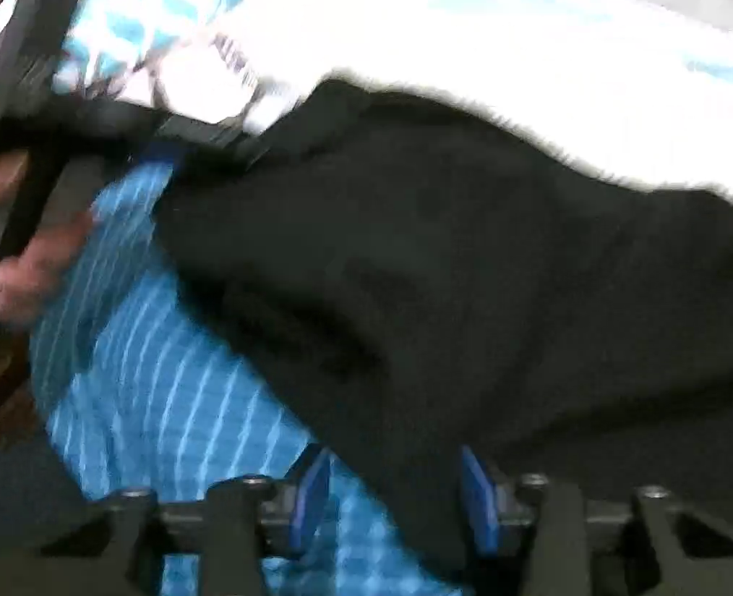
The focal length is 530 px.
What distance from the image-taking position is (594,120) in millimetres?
334

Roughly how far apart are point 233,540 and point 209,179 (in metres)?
0.215

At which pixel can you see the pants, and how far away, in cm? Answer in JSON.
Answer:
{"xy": [514, 269], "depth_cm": 19.8}

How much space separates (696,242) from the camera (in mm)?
178

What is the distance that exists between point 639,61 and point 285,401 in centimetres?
42.1

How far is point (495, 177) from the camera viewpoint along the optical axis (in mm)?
235

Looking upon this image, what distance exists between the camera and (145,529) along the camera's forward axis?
74 millimetres

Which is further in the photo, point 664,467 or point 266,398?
point 266,398

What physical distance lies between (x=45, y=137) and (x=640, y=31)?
507mm

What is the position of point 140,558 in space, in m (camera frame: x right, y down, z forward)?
(-0.034, 0.038, 0.067)

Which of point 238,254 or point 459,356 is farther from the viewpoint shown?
point 238,254

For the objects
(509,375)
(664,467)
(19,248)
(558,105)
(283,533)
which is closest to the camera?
(283,533)

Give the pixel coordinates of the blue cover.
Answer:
(151, 385)

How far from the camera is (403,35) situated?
49.7 centimetres

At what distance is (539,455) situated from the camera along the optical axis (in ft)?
0.462

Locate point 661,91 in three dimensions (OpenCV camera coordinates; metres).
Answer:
(0.234, -0.170, 0.362)

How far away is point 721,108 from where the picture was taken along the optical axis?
33.6 cm

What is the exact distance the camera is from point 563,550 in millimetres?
67

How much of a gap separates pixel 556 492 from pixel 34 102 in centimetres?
22.4
